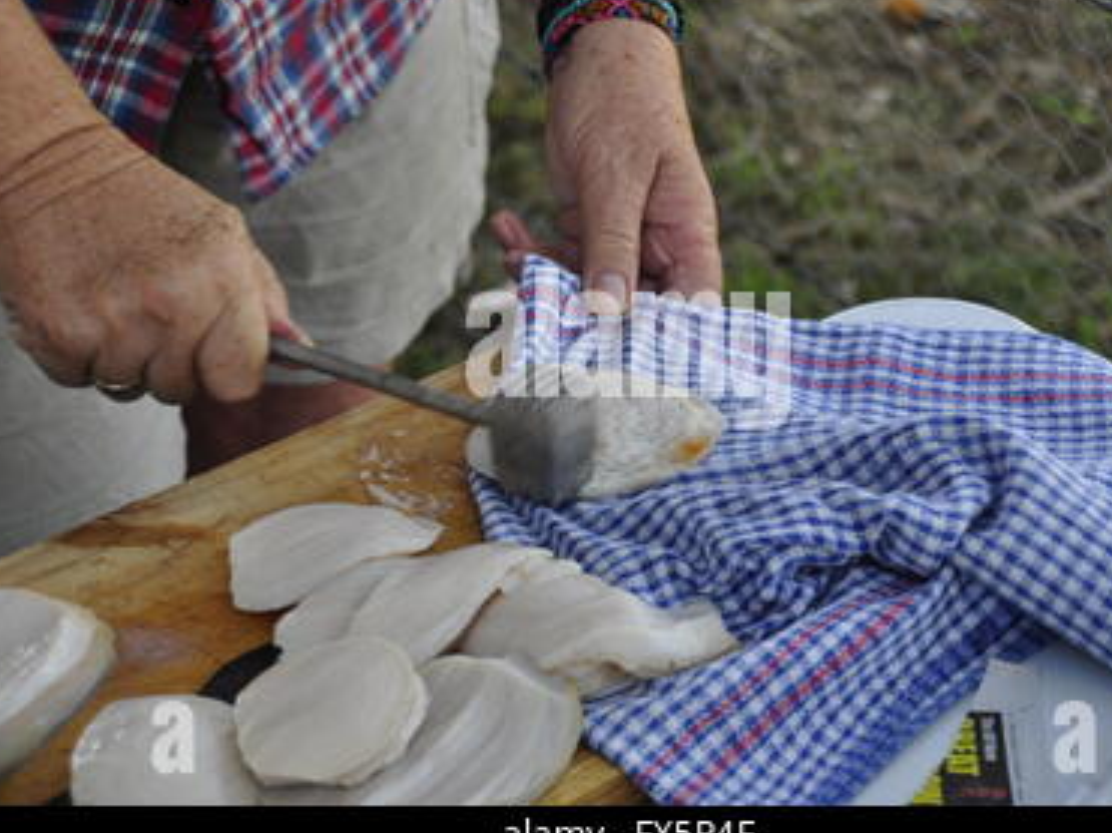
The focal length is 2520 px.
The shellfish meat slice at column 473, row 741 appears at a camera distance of 35.3 inches.
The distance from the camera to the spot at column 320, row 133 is 46.6 inches.
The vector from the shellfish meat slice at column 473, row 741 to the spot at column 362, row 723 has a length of 1.6 inches.
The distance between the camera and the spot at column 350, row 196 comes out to 48.7 inches.
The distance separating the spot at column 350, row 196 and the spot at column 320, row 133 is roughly 2.4 inches.
